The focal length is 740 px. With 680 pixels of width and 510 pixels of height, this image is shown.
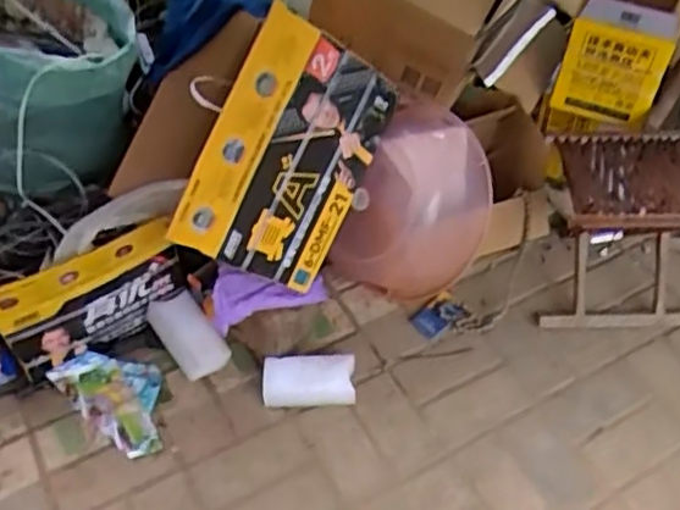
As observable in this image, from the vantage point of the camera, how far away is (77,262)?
1.152 meters

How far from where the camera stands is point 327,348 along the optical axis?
4.463 feet

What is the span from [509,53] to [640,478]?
0.761 m

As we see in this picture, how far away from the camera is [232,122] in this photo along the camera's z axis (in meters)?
1.055

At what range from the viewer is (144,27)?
4.553 feet

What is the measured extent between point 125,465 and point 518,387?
0.677 meters

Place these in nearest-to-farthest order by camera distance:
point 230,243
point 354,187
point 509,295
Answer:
point 230,243, point 354,187, point 509,295

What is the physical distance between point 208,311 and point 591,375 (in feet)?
2.279

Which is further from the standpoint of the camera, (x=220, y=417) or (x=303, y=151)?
(x=220, y=417)

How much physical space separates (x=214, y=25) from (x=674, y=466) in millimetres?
1051

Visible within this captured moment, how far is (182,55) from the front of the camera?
1.211m

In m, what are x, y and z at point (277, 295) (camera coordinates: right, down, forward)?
(-0.104, 0.069, 1.252)

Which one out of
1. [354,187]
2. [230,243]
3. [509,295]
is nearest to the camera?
[230,243]

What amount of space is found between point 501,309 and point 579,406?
8.98 inches

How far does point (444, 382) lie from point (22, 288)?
0.702 metres

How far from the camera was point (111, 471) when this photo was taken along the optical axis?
1218mm

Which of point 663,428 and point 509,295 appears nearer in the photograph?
point 663,428

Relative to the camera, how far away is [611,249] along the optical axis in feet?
4.898

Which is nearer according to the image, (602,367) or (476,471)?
(476,471)

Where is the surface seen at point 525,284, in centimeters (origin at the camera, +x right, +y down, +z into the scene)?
(36.1, 5.8, 143.1)

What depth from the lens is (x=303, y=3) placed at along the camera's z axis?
1.597 meters

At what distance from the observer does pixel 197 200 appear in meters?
1.068

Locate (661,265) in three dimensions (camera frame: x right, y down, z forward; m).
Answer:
(0.628, 0.020, 1.426)
